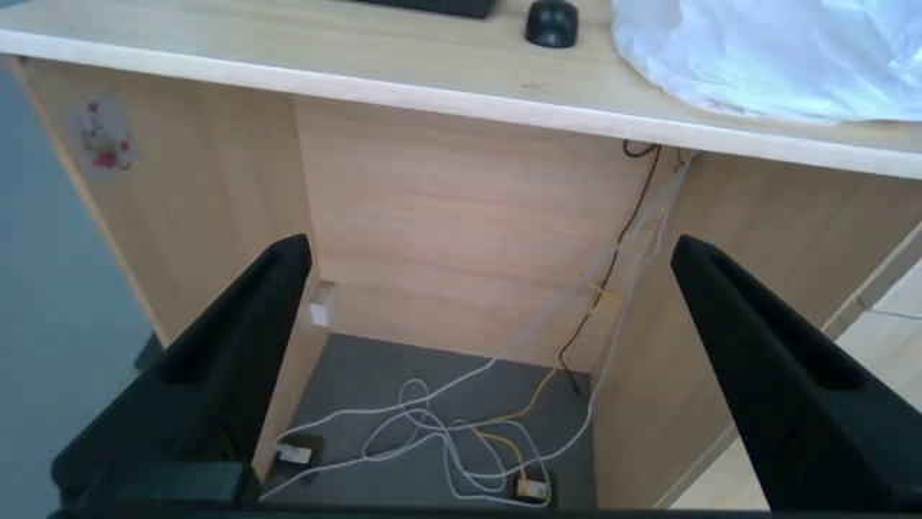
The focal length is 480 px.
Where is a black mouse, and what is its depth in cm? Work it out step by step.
Location: (552, 26)
Edges: (527, 24), (578, 24)
Size in the image = 578 - 527 = 51 px
Physical size: about 4.8 cm
Distance = focal length * physical size / size in the image = 480 * 4.8 / 51 = 45.2 cm
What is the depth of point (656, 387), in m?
0.854
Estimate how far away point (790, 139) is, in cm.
32.4
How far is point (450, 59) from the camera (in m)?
0.384
